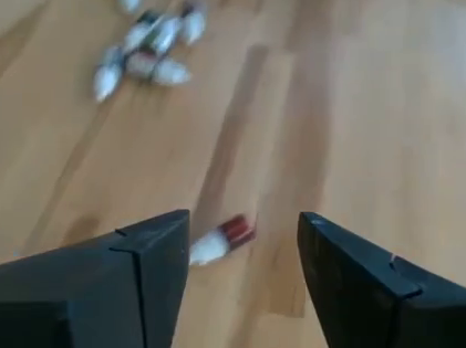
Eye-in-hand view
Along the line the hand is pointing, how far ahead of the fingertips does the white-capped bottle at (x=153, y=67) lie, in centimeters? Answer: ~20.1 cm.
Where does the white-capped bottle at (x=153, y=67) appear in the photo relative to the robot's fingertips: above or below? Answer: Above.
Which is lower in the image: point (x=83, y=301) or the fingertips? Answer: Point (x=83, y=301).
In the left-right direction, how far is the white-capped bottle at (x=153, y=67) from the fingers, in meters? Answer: 0.061 m to the left.
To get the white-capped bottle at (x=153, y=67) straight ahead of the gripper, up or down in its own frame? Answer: Up.
